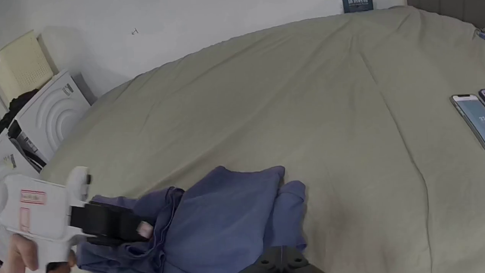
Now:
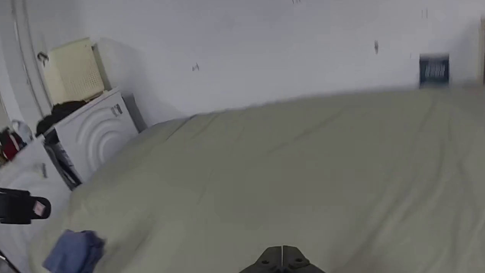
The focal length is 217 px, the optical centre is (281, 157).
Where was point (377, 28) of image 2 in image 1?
out of view
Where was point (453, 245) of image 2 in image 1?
[352, 104]
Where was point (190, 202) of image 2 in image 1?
[138, 128]
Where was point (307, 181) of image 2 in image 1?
[229, 87]
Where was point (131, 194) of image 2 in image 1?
[90, 145]
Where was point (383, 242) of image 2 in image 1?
[288, 110]
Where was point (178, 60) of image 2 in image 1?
[118, 29]
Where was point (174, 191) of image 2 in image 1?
[125, 127]
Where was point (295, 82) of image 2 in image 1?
[226, 27]
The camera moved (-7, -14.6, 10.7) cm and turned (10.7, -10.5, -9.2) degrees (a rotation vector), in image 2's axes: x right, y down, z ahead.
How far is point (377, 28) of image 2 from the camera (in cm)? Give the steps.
In image 1: out of view, so can't triangulate
Depth ≈ 84.0 cm
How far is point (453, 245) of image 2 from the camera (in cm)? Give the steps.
In image 1: (352, 104)
Lens distortion: too large to triangulate
Depth ≈ 26.5 cm
